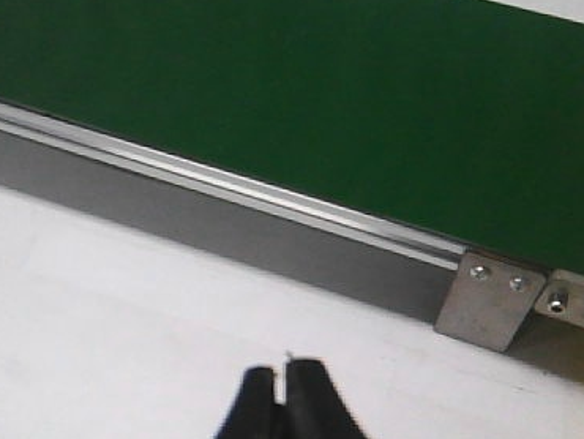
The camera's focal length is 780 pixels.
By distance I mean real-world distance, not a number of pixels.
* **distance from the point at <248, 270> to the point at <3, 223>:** 5.0 inches.
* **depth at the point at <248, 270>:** 15.1 inches.
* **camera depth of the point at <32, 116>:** 13.5 inches.
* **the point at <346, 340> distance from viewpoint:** 14.3 inches.
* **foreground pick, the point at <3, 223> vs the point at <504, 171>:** The point at <504, 171>.
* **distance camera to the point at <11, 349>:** 13.9 inches.
